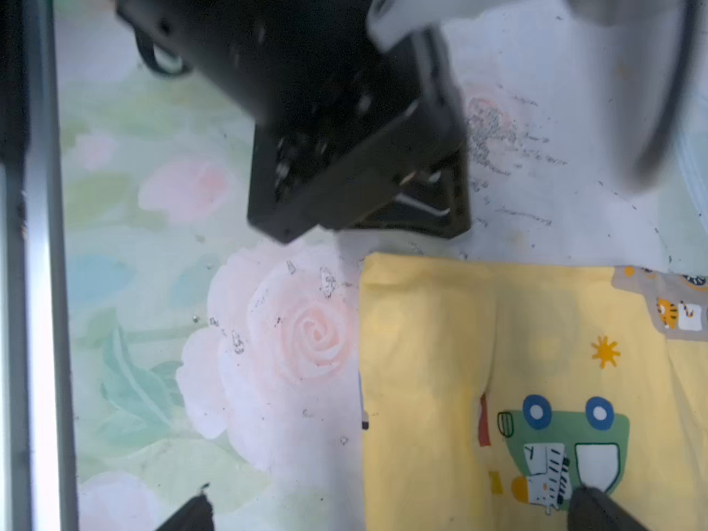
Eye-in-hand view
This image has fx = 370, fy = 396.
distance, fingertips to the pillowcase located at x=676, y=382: 9.6 in
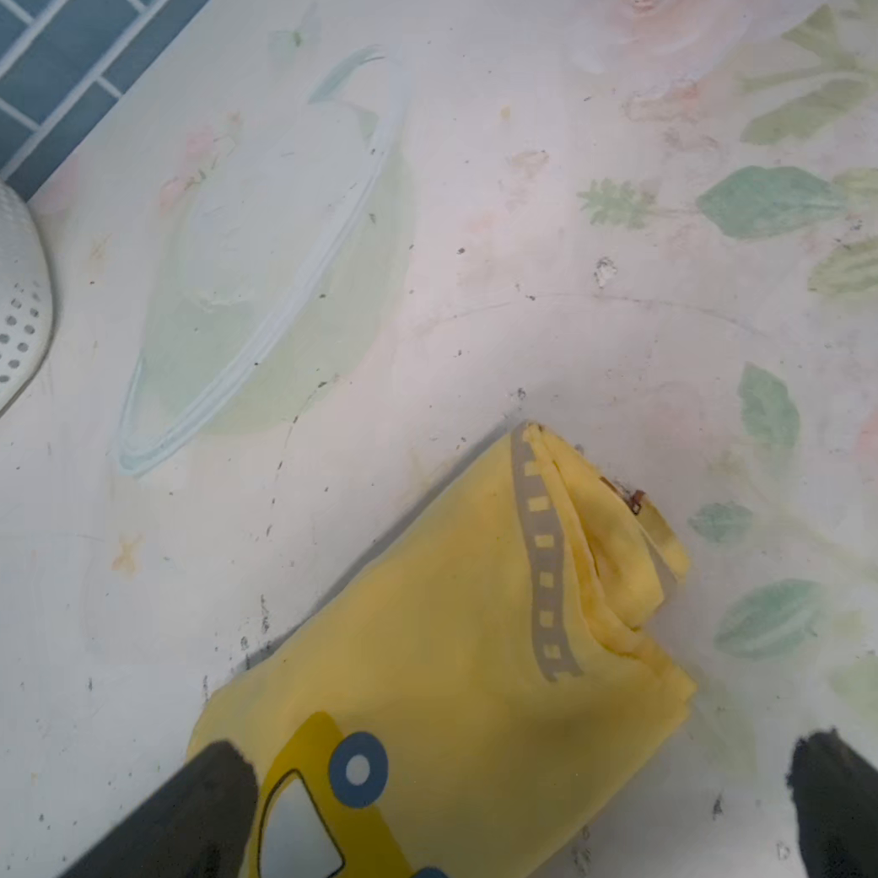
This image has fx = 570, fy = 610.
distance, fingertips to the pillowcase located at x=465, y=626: 3.5 in
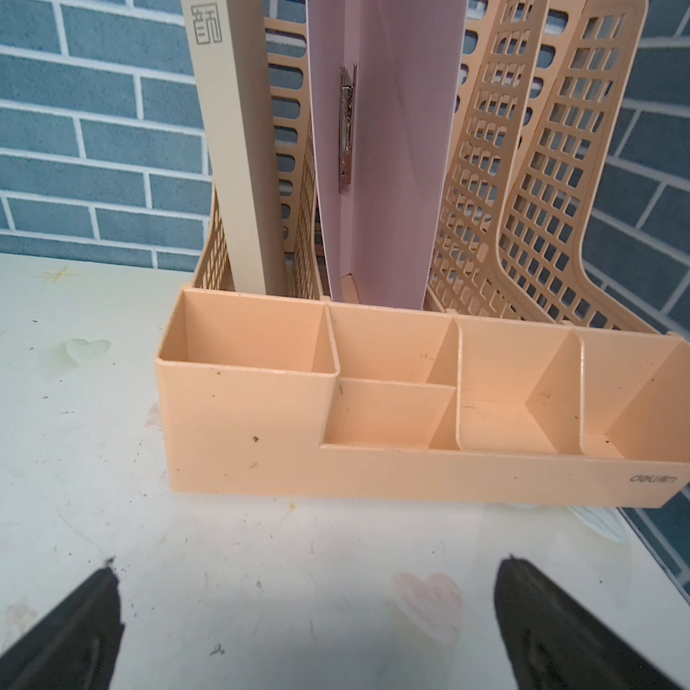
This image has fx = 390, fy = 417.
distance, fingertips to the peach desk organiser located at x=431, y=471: 6.3 in
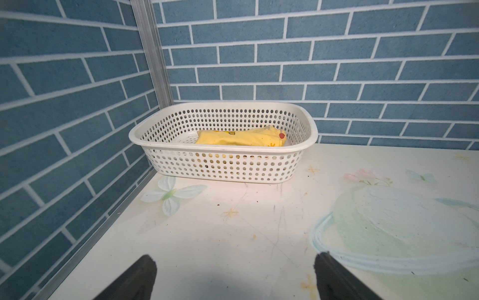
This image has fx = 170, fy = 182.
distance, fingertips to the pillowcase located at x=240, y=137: 10.9 in
